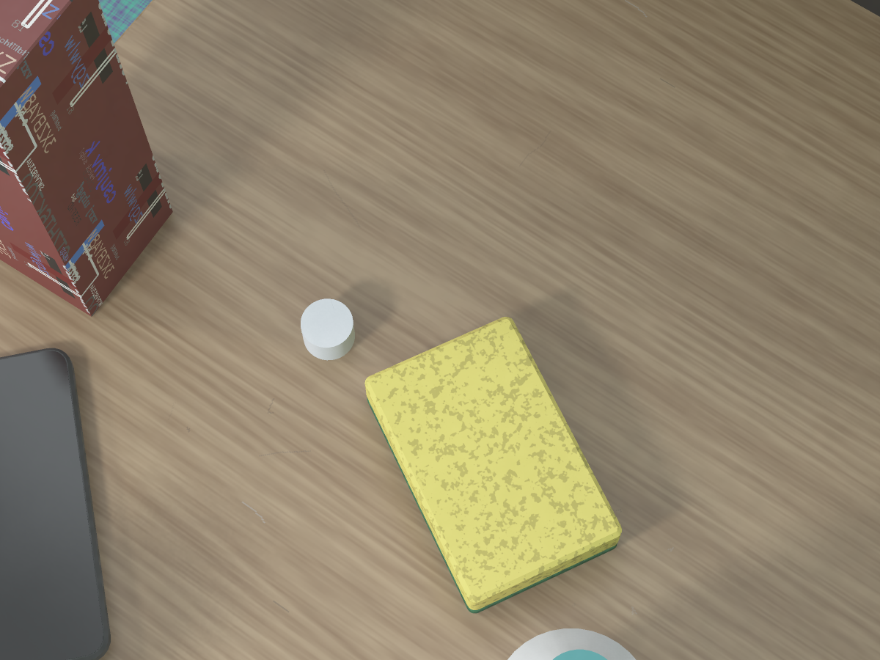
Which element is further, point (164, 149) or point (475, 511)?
point (164, 149)

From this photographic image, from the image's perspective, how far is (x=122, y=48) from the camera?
0.861m

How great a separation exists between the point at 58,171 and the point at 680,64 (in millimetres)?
324

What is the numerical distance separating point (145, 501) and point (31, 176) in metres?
0.170

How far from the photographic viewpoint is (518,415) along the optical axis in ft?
2.501

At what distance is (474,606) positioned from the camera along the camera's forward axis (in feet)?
2.429

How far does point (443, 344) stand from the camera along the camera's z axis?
776mm

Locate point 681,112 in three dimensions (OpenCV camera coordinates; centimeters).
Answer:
(11.9, -10.7, 84.6)

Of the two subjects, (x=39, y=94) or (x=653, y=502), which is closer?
(x=39, y=94)

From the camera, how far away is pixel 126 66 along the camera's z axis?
2.812 feet

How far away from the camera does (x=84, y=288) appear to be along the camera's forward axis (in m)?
0.783

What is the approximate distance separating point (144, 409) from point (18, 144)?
17.4cm

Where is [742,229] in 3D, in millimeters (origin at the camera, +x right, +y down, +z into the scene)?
(145, -48, 822)

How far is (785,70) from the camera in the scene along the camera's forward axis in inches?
33.62

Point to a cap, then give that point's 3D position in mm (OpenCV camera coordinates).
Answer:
[328, 329], at (-51, 0, 787)

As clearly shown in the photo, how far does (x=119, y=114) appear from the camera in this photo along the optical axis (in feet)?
2.363

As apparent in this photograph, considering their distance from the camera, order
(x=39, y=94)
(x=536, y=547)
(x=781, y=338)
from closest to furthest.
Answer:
(x=39, y=94) < (x=536, y=547) < (x=781, y=338)

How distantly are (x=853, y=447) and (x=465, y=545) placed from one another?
186mm
